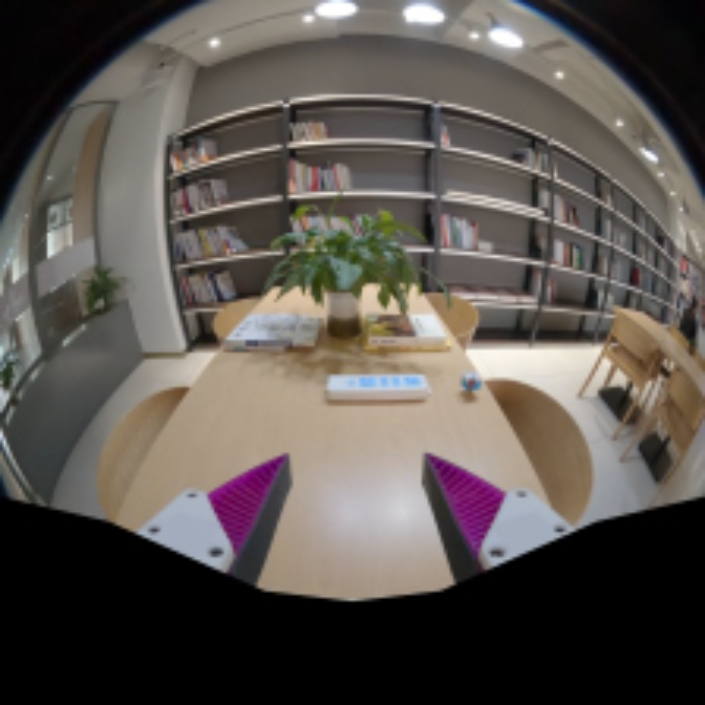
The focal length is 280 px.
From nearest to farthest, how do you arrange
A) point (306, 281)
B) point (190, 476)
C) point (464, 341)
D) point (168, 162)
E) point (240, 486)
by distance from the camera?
point (240, 486) → point (190, 476) → point (306, 281) → point (464, 341) → point (168, 162)

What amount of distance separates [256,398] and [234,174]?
216.3 centimetres

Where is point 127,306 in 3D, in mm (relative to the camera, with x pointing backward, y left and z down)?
(-1916, 2147, -426)

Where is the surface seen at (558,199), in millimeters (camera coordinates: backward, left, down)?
(-1618, -1840, -1359)

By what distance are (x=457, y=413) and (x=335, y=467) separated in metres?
0.253

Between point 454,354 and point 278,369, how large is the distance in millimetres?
445

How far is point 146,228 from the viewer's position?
5.338ft

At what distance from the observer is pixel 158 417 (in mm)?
571

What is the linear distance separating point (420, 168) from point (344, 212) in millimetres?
734

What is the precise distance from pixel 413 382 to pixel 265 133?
2289 millimetres

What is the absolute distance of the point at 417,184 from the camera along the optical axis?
1.876 m

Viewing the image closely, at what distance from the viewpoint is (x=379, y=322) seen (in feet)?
2.483

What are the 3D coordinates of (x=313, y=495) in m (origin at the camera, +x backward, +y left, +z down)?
(-0.351, 0.057, 0.204)

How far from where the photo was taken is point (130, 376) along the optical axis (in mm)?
1965

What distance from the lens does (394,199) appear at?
1.958 m

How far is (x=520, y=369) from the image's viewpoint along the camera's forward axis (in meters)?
1.919

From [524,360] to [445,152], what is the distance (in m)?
1.820

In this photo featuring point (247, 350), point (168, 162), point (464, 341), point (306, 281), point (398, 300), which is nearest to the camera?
point (306, 281)

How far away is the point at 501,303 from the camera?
2043 millimetres

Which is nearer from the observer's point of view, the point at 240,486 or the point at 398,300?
the point at 240,486

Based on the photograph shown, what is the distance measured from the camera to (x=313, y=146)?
1.558 metres

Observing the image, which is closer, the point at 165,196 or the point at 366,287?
the point at 366,287

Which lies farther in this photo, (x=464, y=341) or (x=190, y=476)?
(x=464, y=341)
